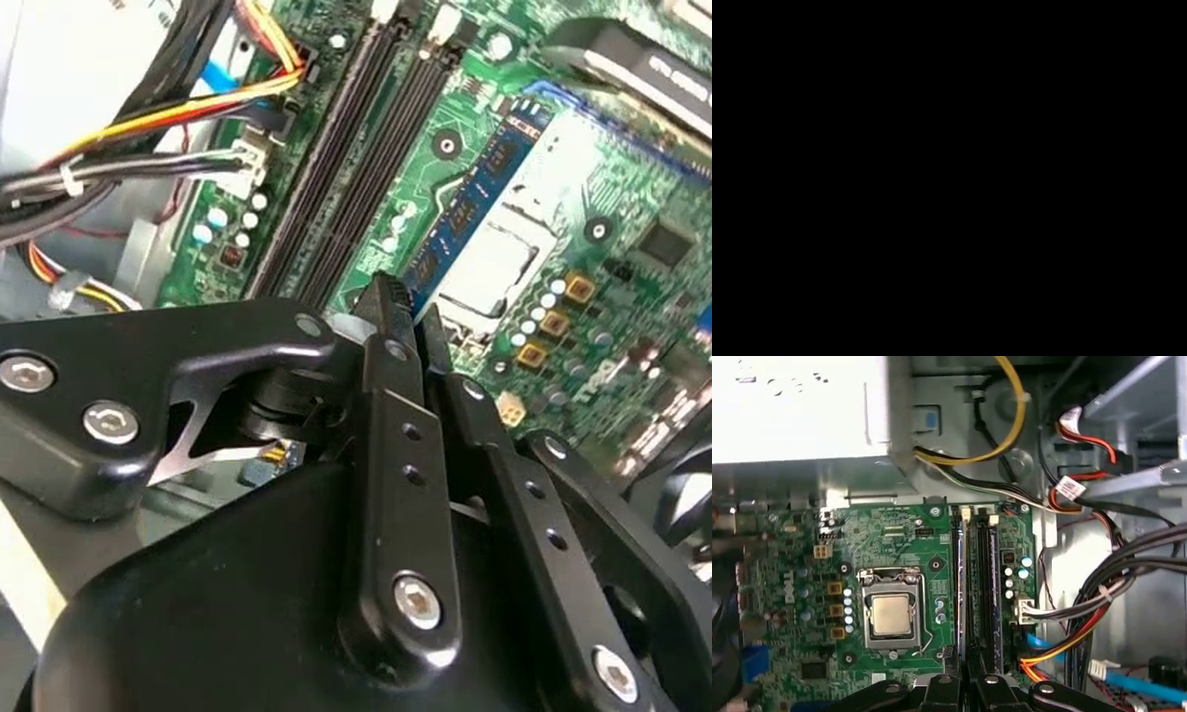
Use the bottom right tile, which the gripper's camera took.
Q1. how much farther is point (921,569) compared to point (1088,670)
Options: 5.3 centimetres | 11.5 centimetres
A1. 5.3 centimetres

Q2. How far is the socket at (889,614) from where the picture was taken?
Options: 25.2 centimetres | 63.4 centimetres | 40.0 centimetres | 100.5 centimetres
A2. 25.2 centimetres

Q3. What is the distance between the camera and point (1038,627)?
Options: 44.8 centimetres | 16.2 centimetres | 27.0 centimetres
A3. 27.0 centimetres

